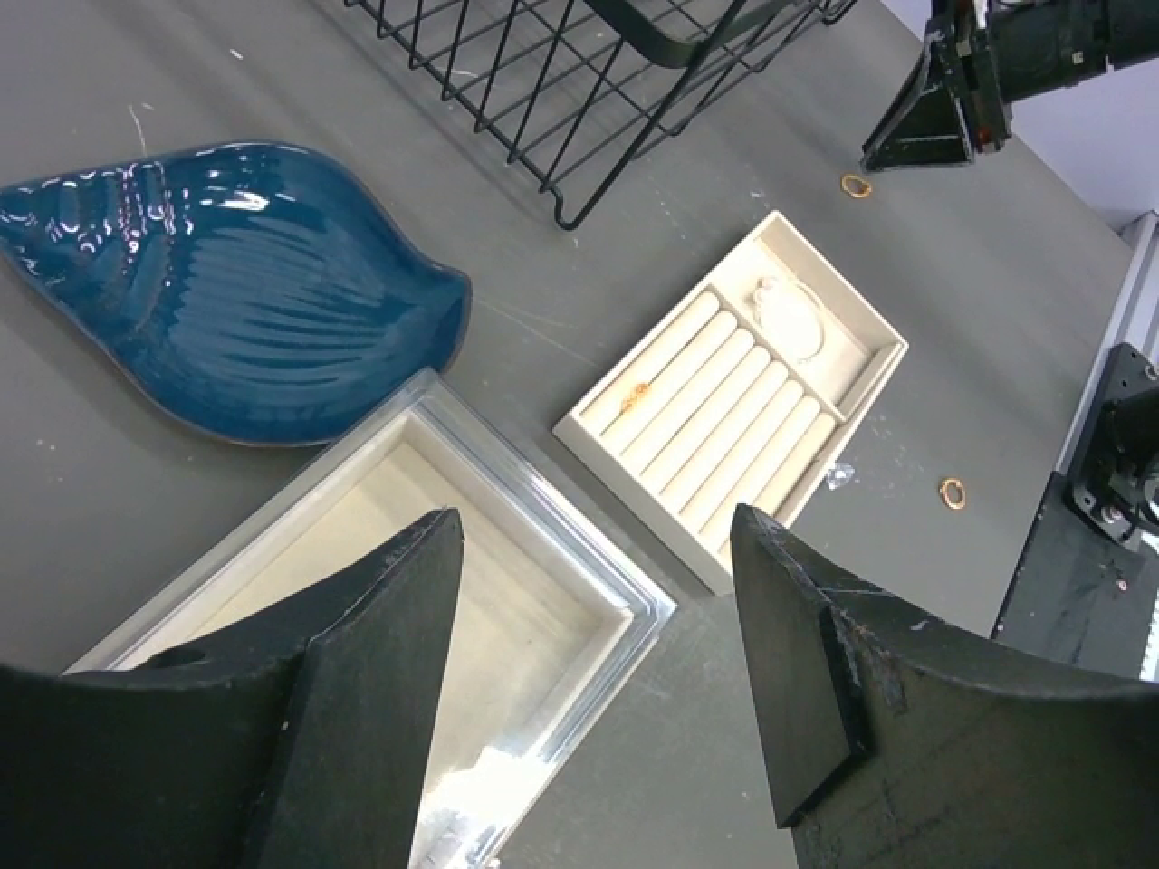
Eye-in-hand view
The blue leaf-shaped dish near column 239, row 276 is the target. Which way does the pale wooden box near column 690, row 399 have to move in the image to reach it, right or left?
left
Which way, up or down in the image, would the tray near column 556, row 620 have to slide to end up at the pale wooden box near column 690, row 399?
up
To place the blue leaf-shaped dish near column 239, row 276 at the tray near column 556, row 620, would a person move it down or up in the picture?
down
At a 9.8 cm opening, is the pale wooden box near column 690, row 399 narrow enough for the gripper fingers? Reply YES or NO.
NO
